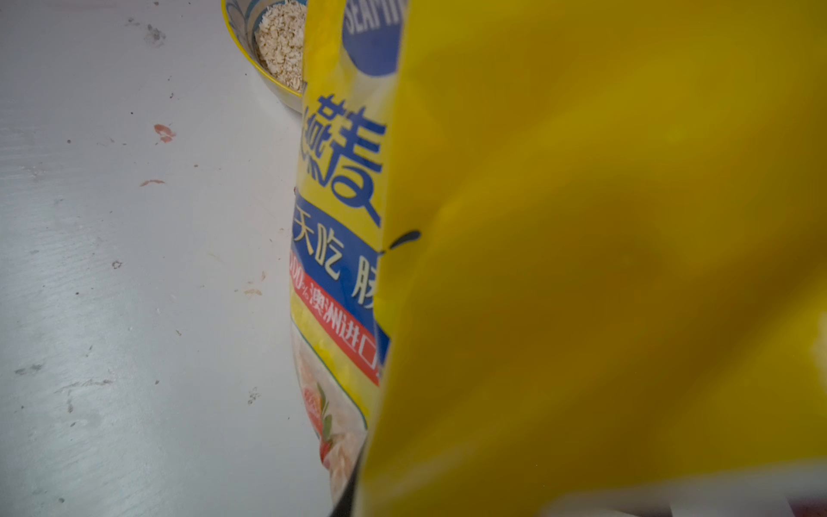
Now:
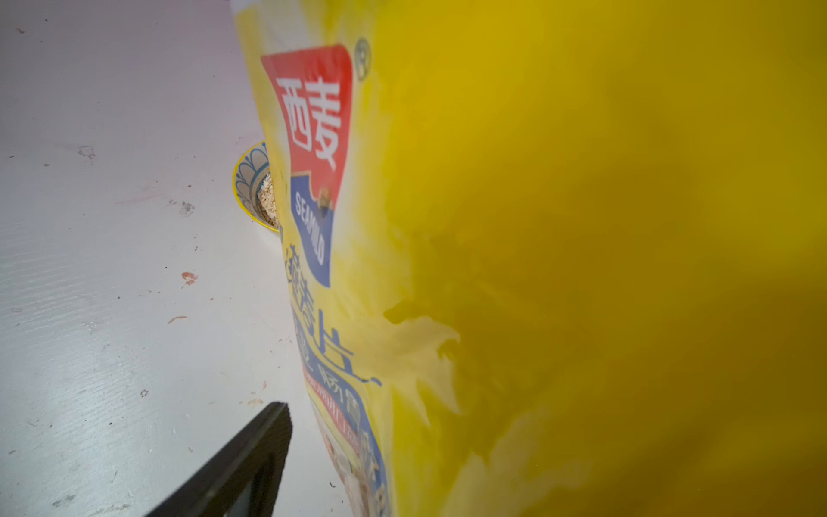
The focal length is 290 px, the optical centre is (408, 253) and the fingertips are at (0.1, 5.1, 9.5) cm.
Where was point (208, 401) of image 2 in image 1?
[197, 284]
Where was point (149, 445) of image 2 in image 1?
[128, 322]
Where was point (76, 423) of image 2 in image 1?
[32, 287]
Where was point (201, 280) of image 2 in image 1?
[181, 139]
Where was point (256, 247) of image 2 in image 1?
[252, 108]
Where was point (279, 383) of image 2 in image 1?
[280, 277]
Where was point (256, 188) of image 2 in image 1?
[253, 23]
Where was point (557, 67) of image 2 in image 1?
out of view
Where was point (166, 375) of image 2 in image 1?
[144, 247]
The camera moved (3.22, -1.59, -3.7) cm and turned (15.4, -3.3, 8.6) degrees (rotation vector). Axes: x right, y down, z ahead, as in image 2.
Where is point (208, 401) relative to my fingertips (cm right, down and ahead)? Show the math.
Match in image 1: (197, 284)
Lens distortion: small
Without the rotation = (197, 284) rotated by (-15.4, 3.3, -8.6) degrees = (219, 396)
Parallax in x = 219 - 208 = 11 px
Pixels from centre = 219 - 408 = -189 px
Depth = (focal length × move right - pixels from centre × move ahead) / parallax = (290 × 3.22 - (-189) × (-3.7)) / 11 = (933.8 - 699.3) / 11 = 234.5 / 11 = 21.3 cm
Right of the camera ≈ -14.7 cm
Down from the camera ≈ 10.2 cm
From the fingertips = (right, down, depth) - fingertips = (-14.7, 10.2, 21.3) - (0.1, 5.1, 9.5) = (-14.8, 5.1, 11.8) cm
Would the fingertips close on that exact spot? no
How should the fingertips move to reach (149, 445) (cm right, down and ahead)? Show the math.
Match in image 1: (128, 322)
Lens distortion: small
Without the rotation = (128, 322) rotated by (-15.4, 3.3, -8.6) degrees = (146, 451)
Parallax in y = 451 - 445 = 6 px, too small to triangulate
Estimated depth ≈ 19.1 cm
Right of the camera ≈ -17.1 cm
Down from the camera ≈ 11.8 cm
From the fingertips = (right, down, depth) - fingertips = (-17.1, 11.8, 19.1) - (0.1, 5.1, 9.5) = (-17.2, 6.7, 9.6) cm
Would the fingertips close on that exact spot? no
